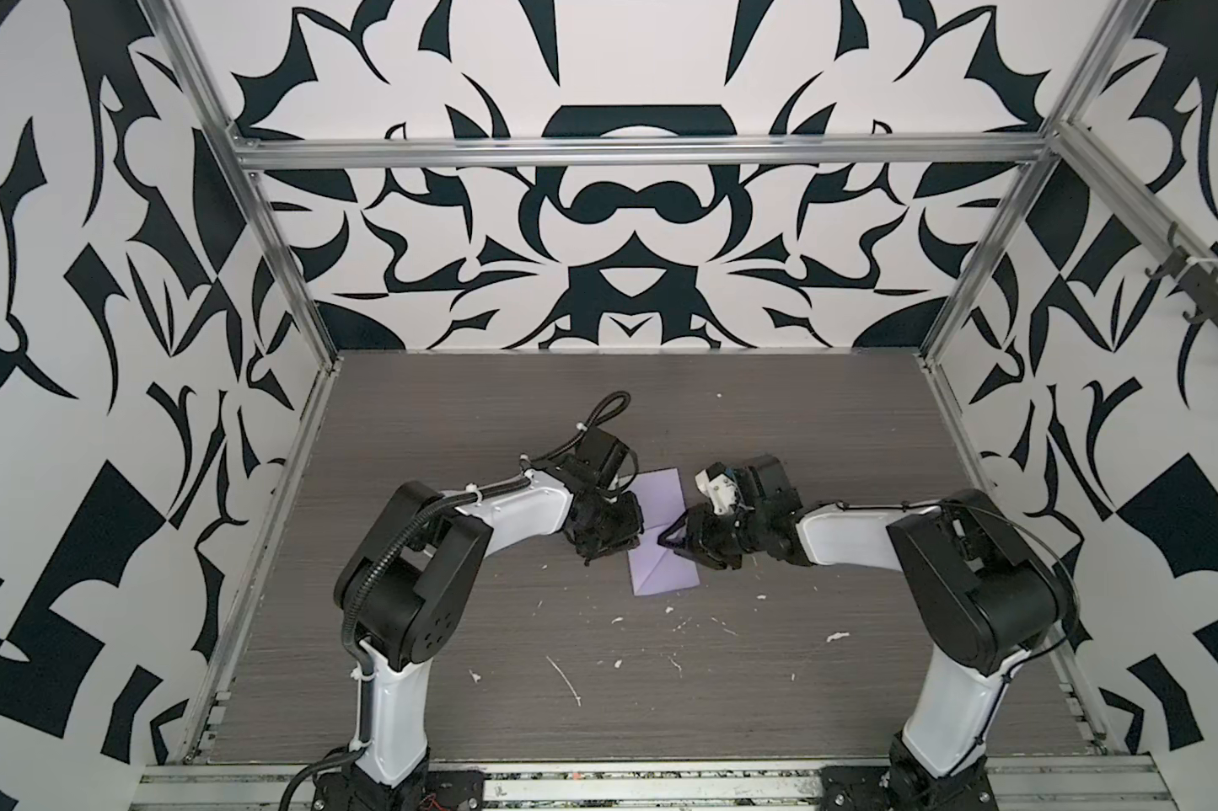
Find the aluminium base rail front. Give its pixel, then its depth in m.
(171, 808), 0.765 m
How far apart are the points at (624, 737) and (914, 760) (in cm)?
33.5
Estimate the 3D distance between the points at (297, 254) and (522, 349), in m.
0.433
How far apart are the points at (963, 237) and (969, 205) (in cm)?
6.8
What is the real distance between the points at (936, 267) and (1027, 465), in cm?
38.0
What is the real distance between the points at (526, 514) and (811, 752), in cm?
49.2
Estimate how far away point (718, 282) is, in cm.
117.2
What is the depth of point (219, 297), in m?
0.952
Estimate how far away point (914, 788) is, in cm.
66.1
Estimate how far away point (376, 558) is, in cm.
53.3
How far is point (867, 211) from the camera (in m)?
1.067
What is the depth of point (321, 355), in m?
1.255
